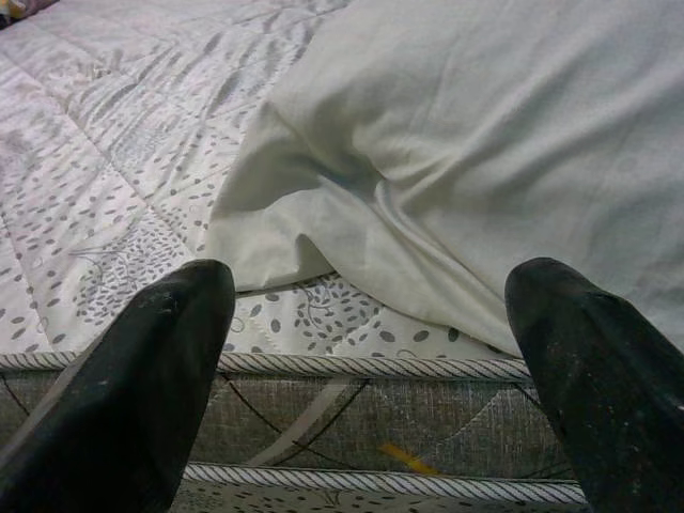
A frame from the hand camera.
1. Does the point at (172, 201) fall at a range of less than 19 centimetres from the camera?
Nope.
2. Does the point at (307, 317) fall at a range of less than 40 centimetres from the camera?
Yep.
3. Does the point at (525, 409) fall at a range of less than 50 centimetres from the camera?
Yep.
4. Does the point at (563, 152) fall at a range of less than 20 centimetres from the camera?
Yep.
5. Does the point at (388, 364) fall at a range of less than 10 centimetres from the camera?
Nope.
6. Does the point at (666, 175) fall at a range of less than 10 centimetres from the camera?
Nope.
